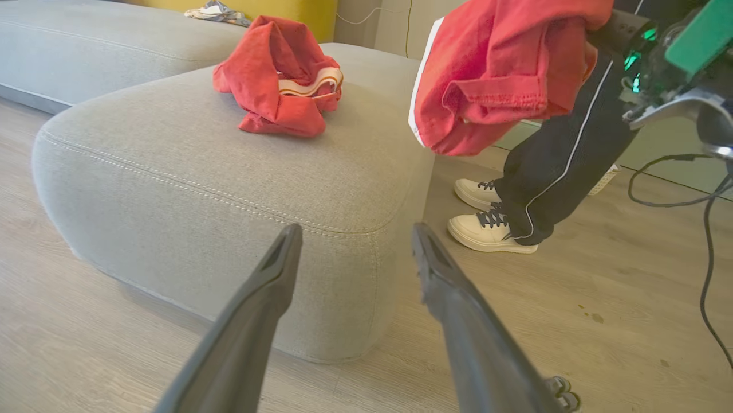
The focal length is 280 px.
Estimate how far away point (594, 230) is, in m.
1.007
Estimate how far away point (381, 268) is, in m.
0.320
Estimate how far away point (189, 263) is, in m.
0.343
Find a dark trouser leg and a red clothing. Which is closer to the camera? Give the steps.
Dark trouser leg: at (558, 162), depth ≈ 64.2 cm
Red clothing: at (258, 67), depth ≈ 32.1 cm
Depths: 32.1 < 64.2
Answer: red clothing
